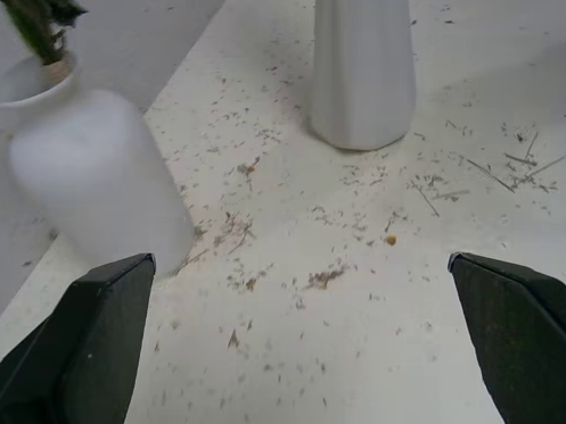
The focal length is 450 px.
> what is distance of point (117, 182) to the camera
It's about 22.8 cm away.
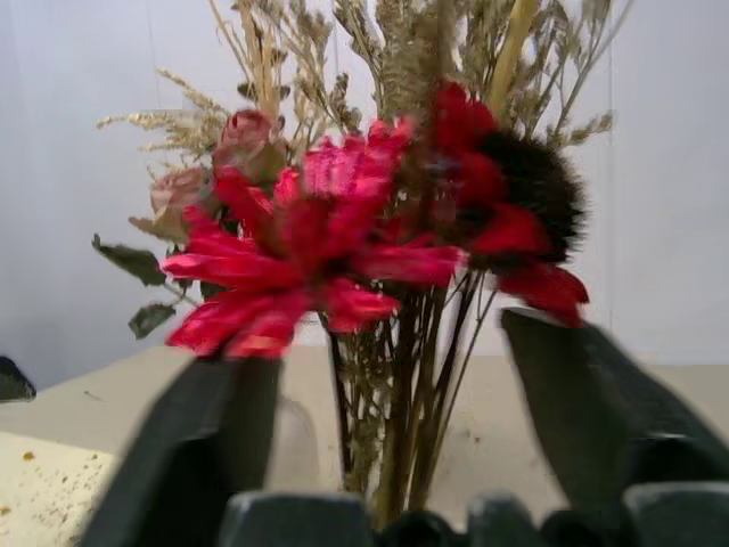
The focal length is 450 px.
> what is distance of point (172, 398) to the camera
It's about 7.0 cm away.
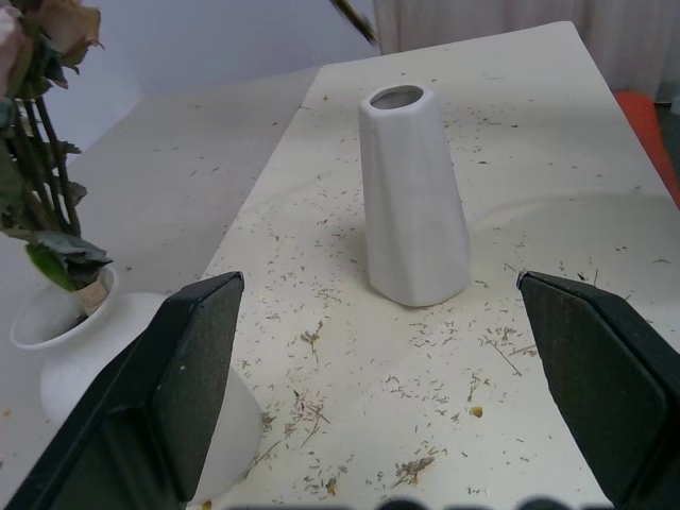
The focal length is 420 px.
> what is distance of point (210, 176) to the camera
It's about 52.9 cm away.
